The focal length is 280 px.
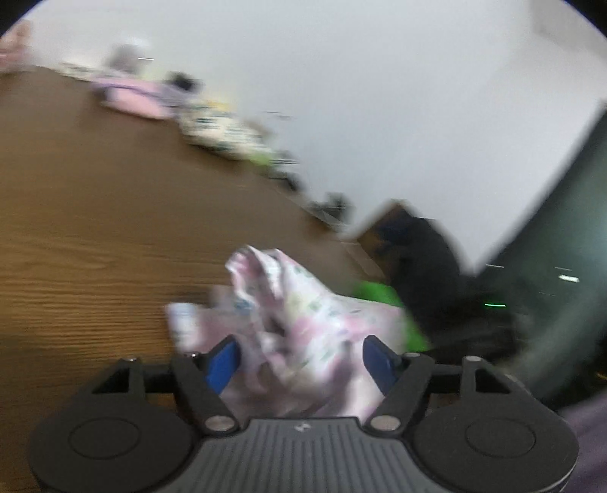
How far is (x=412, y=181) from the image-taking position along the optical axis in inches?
48.70

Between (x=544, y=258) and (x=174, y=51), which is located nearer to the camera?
(x=174, y=51)

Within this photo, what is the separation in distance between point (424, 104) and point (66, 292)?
1.276 meters

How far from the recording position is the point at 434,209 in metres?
1.195

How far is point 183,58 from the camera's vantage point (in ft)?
1.492

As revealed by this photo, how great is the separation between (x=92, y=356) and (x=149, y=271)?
0.089m

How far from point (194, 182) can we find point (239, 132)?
207 mm

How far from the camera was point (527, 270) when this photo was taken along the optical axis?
1.018 meters

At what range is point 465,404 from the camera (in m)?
0.062

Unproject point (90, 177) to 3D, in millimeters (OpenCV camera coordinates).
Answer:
(-211, -97, 206)

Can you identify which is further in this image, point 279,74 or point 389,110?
point 389,110

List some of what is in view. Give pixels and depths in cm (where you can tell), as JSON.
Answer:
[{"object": "brown wooden table", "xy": [95, 228], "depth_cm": 17.9}, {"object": "pale floral garment", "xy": [296, 303]}]

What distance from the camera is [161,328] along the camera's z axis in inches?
6.67

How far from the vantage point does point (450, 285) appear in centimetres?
87.1

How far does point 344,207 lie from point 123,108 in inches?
21.39

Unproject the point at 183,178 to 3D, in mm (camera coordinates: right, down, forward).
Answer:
(-159, -128, 334)

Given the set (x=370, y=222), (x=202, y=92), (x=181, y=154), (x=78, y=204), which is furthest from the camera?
(x=370, y=222)

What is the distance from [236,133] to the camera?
47.6 cm
